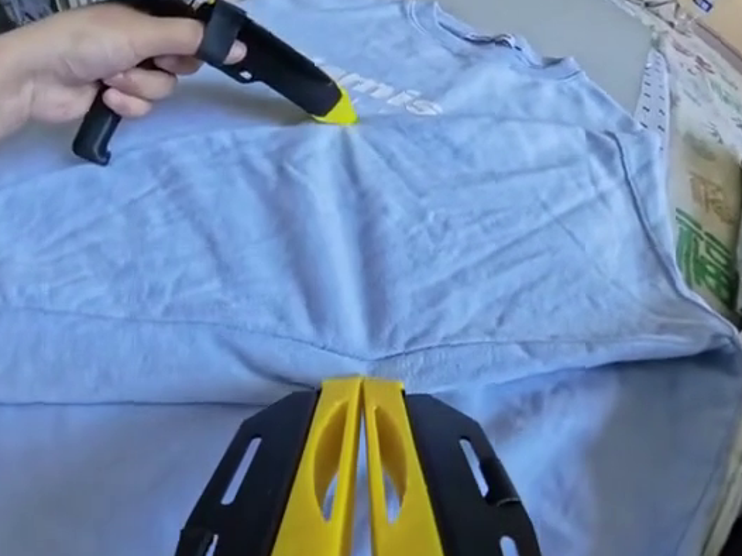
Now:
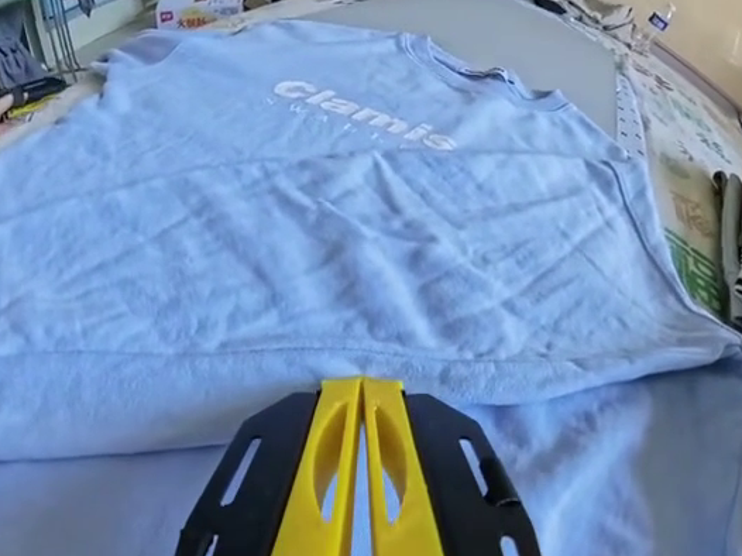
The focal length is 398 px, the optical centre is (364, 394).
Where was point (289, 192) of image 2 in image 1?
[255, 160]
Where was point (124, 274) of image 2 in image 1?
[92, 240]
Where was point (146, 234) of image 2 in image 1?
[116, 204]
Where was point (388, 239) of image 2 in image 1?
[341, 211]
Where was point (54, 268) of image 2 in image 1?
[35, 236]
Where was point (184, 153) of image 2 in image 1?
[163, 123]
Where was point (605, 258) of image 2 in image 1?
[589, 233]
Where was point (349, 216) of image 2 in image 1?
[309, 183]
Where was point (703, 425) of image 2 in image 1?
[676, 422]
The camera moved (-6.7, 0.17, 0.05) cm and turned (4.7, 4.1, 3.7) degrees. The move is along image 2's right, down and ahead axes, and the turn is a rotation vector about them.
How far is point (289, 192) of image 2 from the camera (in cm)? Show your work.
Match in image 1: (255, 160)
Lens distortion: too large to triangulate
Depth ≈ 31.6 cm
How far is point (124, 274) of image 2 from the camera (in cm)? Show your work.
Match in image 1: (92, 240)
Lens distortion: too large to triangulate
Depth ≈ 25.6 cm
